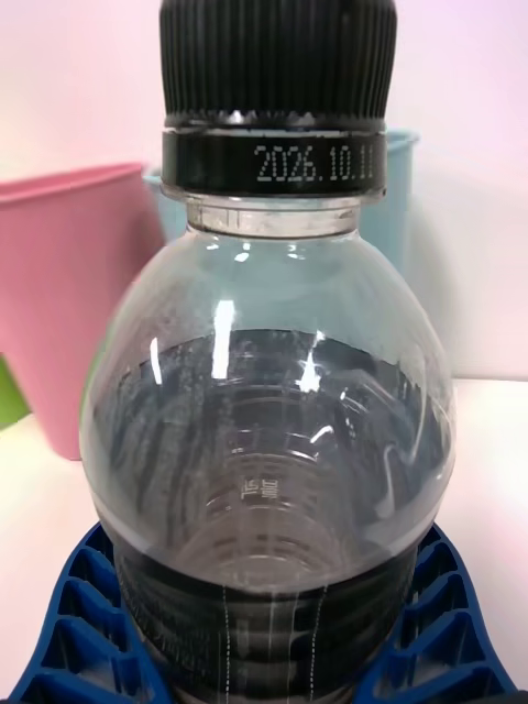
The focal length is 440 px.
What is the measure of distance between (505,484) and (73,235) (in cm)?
34.1

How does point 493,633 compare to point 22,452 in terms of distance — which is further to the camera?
point 22,452

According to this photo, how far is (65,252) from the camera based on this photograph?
0.290 meters

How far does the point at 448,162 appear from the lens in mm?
324

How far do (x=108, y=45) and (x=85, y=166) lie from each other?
102mm

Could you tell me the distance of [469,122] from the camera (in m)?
0.308

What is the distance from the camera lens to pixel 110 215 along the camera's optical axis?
299 millimetres

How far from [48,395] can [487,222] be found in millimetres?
377

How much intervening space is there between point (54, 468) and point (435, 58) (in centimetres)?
44.1

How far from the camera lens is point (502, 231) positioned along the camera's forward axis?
0.338 m

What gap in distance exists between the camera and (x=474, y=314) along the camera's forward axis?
0.377 meters

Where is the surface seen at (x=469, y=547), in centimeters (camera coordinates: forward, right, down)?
(26.1, 12.8, 11.7)

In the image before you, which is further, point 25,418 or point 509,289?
point 25,418

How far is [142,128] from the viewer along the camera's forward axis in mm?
373

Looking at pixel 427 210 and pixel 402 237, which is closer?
pixel 402 237

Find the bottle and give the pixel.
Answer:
(264, 439)

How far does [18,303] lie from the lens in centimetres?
30.3

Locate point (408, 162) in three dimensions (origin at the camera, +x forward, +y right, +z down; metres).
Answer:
(0.235, 0.082, -0.106)
